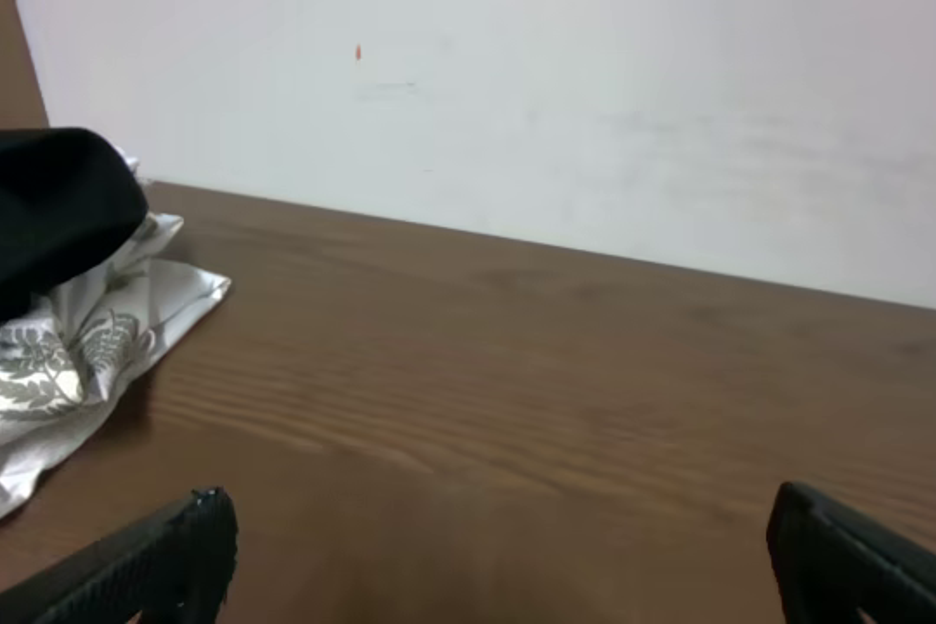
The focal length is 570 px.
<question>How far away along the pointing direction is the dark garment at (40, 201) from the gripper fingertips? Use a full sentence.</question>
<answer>The approach depth from the fingertips to the dark garment is about 20.6 cm.</answer>
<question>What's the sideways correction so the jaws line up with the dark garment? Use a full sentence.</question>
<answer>I need to move sideways to line up with the dark garment, and the move is 22.9 cm left.</answer>
